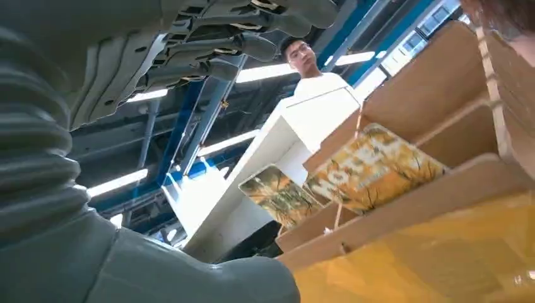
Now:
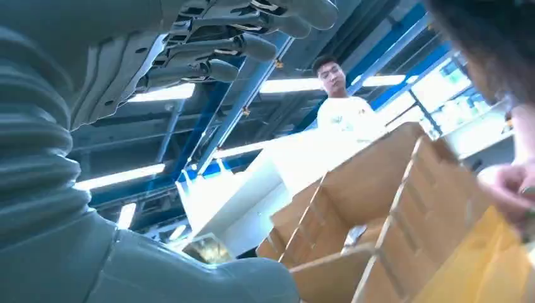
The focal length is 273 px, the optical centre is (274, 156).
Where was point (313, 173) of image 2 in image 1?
[329, 127]
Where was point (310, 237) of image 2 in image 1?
hidden
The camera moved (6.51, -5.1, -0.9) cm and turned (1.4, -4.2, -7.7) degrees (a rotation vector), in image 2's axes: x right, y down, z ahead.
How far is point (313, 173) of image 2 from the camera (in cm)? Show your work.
In image 1: (329, 127)
Lens distortion: small
Without the rotation = (329, 127) rotated by (-1.4, 4.2, 7.7) degrees = (353, 142)
Shift in x = 353 - 313 = 40 px
Pixels from centre = 353 - 274 = 79 px
Depth = (focal length · move right - pixels from centre · move ahead) / shift = (273 · 6.51 - 79 · (-0.9)) / 40 = (1777.23 - (-71.1)) / 40 = 1848.33 / 40 = 46.2 cm
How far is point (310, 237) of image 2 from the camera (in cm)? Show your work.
In image 1: hidden, so can't triangulate
Depth ≈ 22.8 cm
